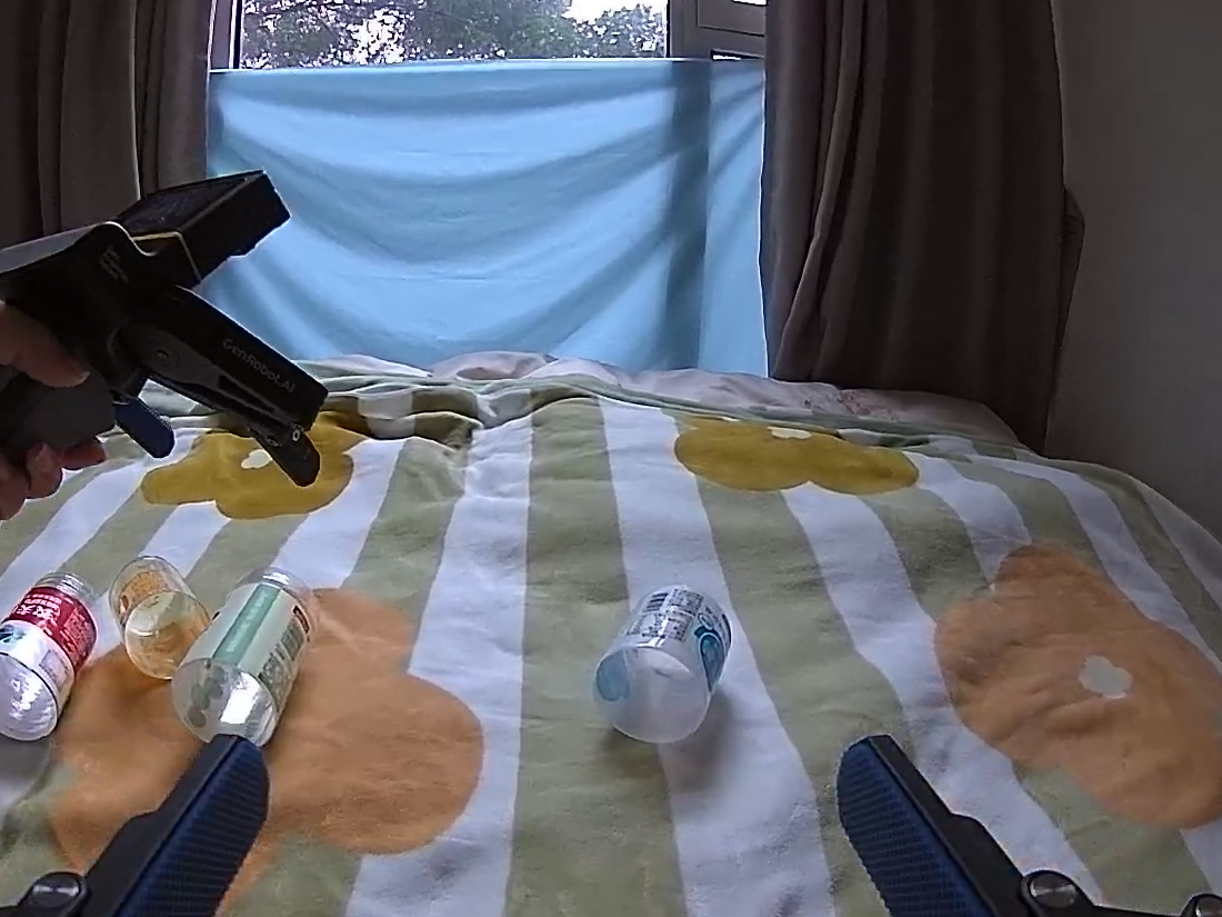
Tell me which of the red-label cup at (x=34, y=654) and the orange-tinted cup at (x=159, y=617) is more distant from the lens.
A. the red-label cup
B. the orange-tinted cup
B
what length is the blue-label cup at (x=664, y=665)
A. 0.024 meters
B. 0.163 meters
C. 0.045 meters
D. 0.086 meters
D
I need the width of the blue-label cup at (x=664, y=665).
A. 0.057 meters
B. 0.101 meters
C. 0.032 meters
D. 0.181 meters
A
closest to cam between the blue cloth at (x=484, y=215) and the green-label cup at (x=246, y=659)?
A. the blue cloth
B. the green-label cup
B
